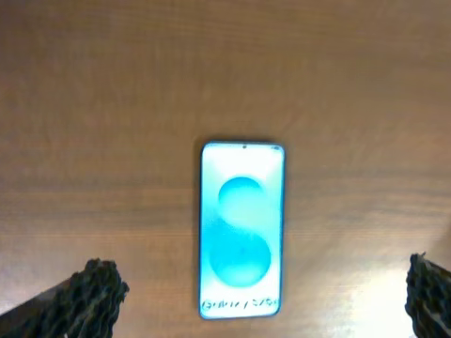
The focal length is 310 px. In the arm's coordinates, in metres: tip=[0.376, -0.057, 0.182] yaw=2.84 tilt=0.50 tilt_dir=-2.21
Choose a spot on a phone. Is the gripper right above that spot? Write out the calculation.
Phone: pixel (241, 198)
Going straight down, the gripper lands at: (230, 209)
Offset right in the picture ≈ 0.011 m
Offset up in the picture ≈ 0.009 m
Picture right, in the arm's axes = (cos(yaw), sin(yaw)) = (cos(2.84), sin(2.84)) = (-0.955, 0.297)
Picture up, in the arm's axes = (-sin(yaw), cos(yaw)) = (-0.297, -0.955)
Move = offset right × picture right + offset up × picture up = 0.011 × (-0.955, 0.297) + 0.009 × (-0.297, -0.955) = (-0.013, -0.005) m
Target = tip + move = (0.376, -0.057) + (-0.013, -0.005) = (0.363, -0.062) m
Length of the move = √((-0.013)² + (-0.005)²) = 0.014 m
Lined up (within 0.02 m)? 0.014 < 0.02, so yes
